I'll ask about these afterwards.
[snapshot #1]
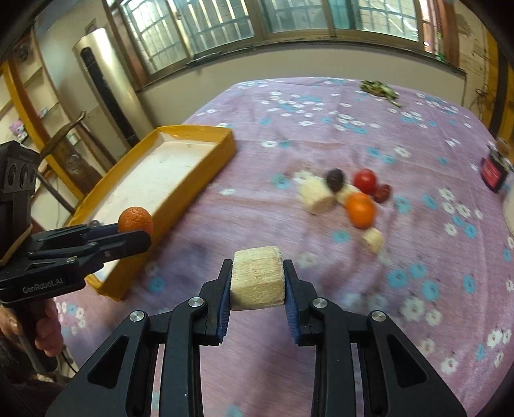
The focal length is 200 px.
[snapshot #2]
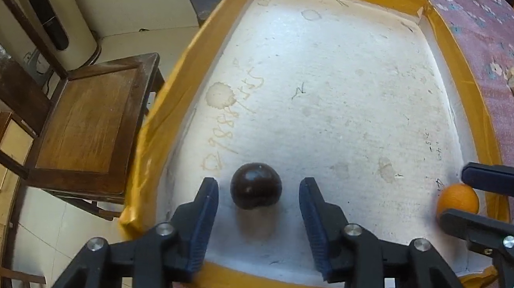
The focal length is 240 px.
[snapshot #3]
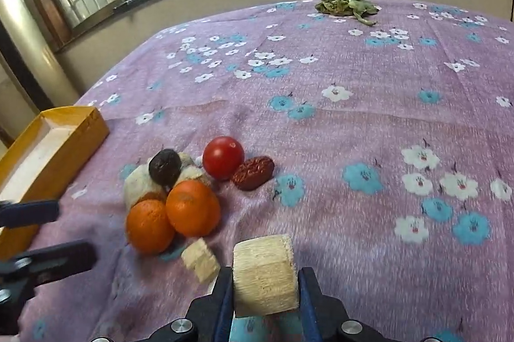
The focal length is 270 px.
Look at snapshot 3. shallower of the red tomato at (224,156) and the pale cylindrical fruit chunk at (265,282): the pale cylindrical fruit chunk
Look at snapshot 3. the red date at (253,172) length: 2.9 cm
